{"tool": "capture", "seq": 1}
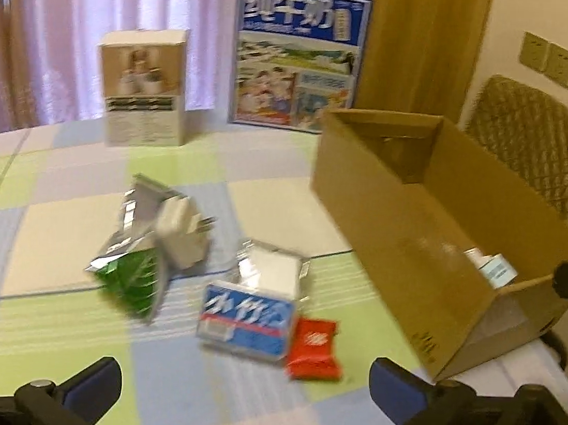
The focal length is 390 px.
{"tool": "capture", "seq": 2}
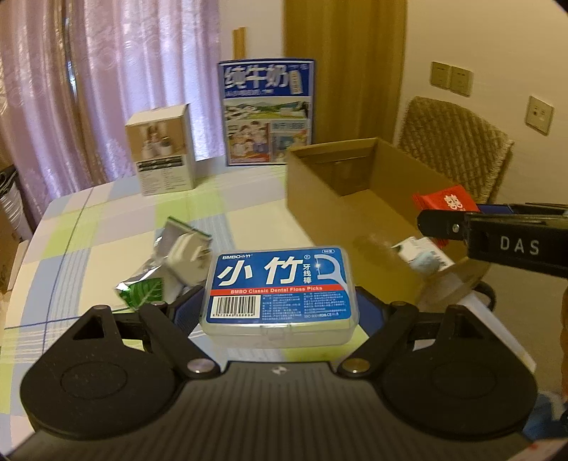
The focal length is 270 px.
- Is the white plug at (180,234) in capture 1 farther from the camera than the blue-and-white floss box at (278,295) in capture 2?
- Yes
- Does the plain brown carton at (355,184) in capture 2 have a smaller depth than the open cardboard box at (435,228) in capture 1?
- No
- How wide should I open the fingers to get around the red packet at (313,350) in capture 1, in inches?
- 1.6 inches
